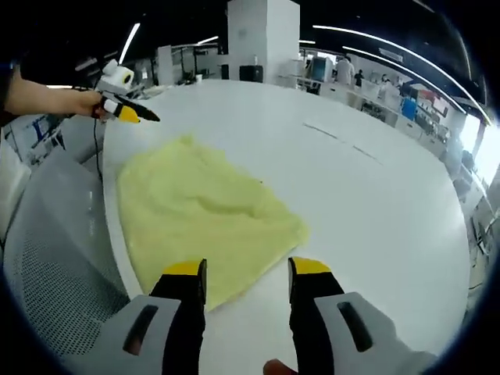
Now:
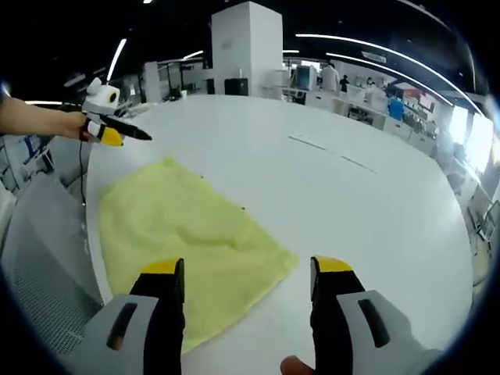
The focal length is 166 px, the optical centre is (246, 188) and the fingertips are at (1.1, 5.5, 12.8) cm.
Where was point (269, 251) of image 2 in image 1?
[284, 220]
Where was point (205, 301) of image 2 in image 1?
[224, 264]
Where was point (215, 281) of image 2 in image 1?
[234, 245]
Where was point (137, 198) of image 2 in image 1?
[156, 172]
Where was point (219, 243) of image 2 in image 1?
[237, 211]
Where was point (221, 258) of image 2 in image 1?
[239, 225]
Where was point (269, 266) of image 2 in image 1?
[284, 233]
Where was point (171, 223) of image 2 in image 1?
[191, 194]
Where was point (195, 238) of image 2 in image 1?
[215, 206]
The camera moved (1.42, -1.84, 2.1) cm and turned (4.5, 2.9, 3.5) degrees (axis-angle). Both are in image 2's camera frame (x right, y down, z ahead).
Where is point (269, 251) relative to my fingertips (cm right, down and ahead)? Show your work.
In image 1: (284, 220)
Lens distortion: too large to triangulate
Depth by eye ≈ 18.4 cm
Right of the camera ≈ 2.7 cm
Down from the camera ≈ 7.4 cm
From the fingertips = (right, down, depth) - fingertips = (2.7, 7.4, 18.4) - (1.1, 5.5, 12.8) = (1.6, 1.9, 5.6) cm
If I closed now, would that point be between the fingertips? no
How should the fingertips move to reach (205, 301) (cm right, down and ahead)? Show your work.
In image 1: (224, 264)
Lens distortion: too large to triangulate
Depth by eye ≈ 13.4 cm
Right of the camera ≈ -4.1 cm
Down from the camera ≈ 11.4 cm
From the fingertips = (right, down, depth) - fingertips = (-4.1, 11.4, 13.4) - (1.1, 5.5, 12.8) = (-5.2, 5.9, 0.6) cm
If I closed now, would that point be between the fingertips? no
